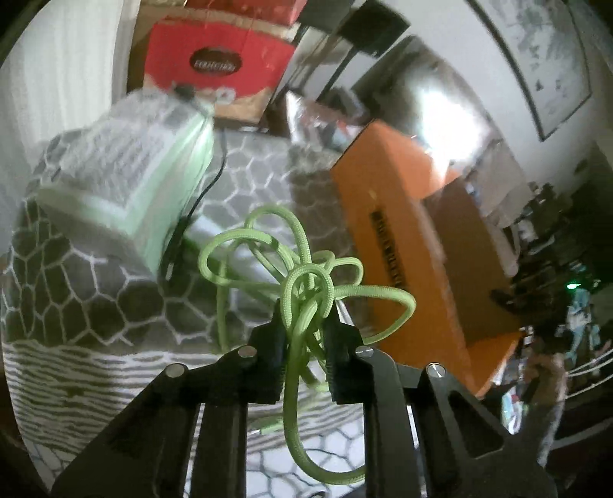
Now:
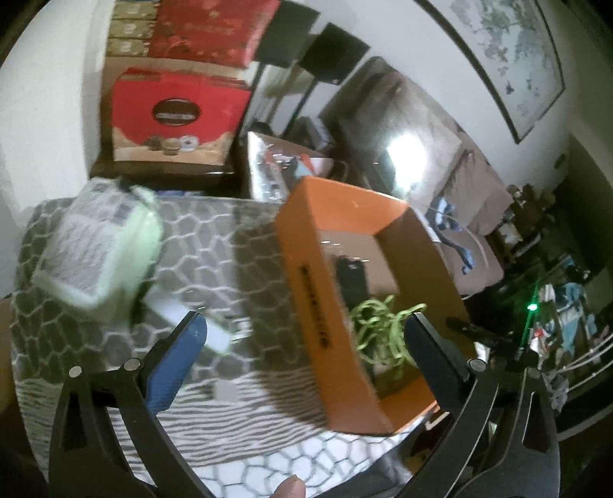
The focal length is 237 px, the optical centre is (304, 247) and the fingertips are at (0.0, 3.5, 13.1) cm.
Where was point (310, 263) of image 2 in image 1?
[386, 207]
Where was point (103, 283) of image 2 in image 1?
[143, 193]
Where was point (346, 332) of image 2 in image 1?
[435, 276]
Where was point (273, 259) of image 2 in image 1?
[333, 207]
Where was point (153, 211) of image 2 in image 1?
[210, 128]
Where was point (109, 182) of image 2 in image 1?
[159, 91]
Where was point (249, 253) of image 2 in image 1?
[308, 196]
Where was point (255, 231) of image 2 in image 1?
[313, 175]
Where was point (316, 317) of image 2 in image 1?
[390, 266]
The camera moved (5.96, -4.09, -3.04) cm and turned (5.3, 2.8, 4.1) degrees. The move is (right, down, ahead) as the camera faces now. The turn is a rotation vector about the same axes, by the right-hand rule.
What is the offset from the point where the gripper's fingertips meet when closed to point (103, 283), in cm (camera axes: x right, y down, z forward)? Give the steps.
Same point in image 1: (143, 193)
Lens distortion: too large to triangulate
Depth ≈ 12.9 cm
Right of the camera ≈ -15.1 cm
Down from the camera ≈ 2.7 cm
Offset = (right, down, depth) - fingertips = (-15.1, 2.7, 12.9) - (0.0, 3.5, 13.1) = (-15.1, -0.8, -0.2) cm
Would closing now pinch that exact spot? no
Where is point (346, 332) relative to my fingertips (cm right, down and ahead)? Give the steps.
Same point in image 1: (435, 276)
Lens distortion: too large to triangulate
Depth ≈ 19.2 cm
Right of the camera ≈ 3.7 cm
Down from the camera ≈ 7.3 cm
Offset = (right, down, depth) - fingertips = (3.7, 7.3, 19.2) - (0.0, 3.5, 13.1) = (3.7, 3.8, 6.1) cm
Would closing now pinch that exact spot? no
